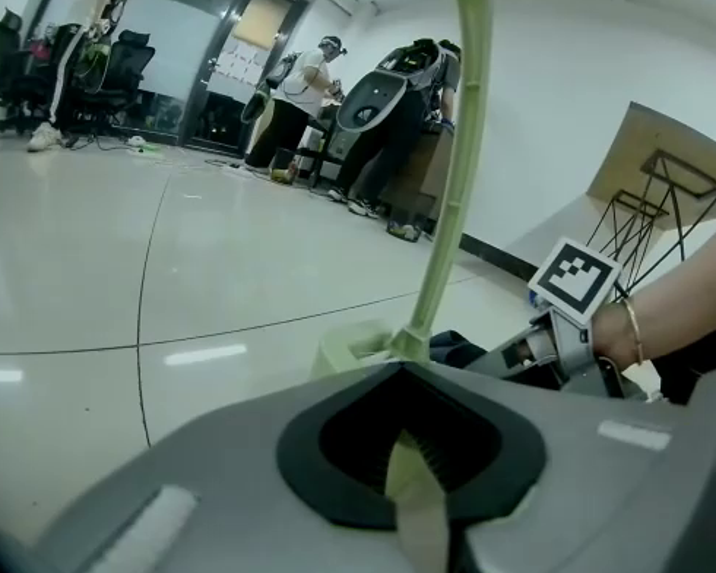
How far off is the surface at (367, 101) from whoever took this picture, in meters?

1.068

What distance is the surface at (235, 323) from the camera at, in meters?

0.265

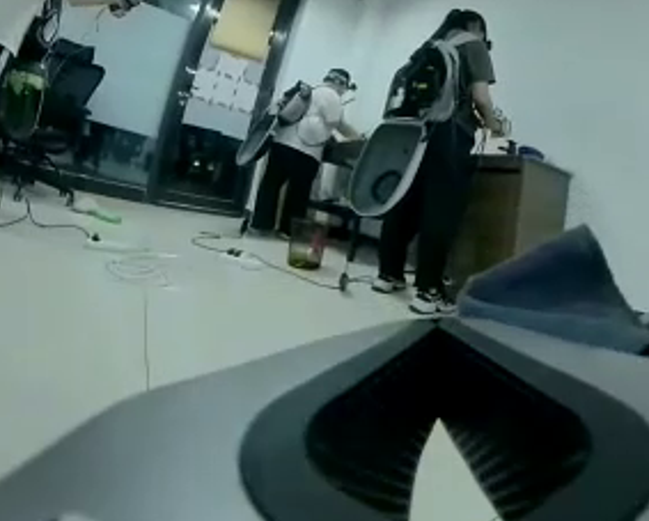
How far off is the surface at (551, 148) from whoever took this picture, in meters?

1.526

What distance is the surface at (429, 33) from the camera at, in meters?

2.371

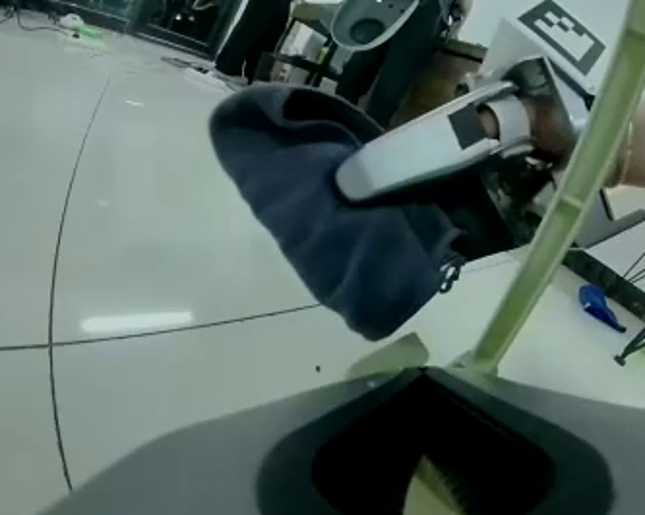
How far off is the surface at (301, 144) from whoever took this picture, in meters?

0.145

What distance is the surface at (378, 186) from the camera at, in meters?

0.134

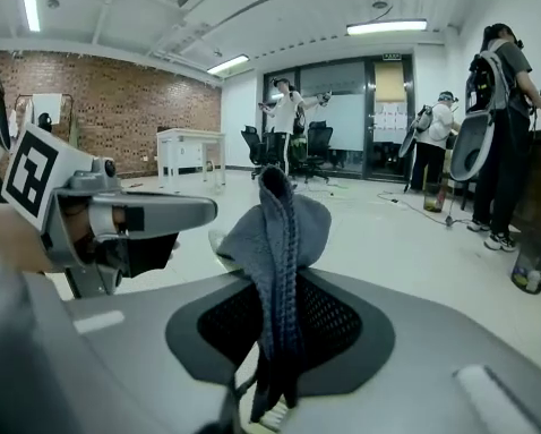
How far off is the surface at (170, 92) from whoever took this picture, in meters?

3.047

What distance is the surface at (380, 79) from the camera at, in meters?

2.207

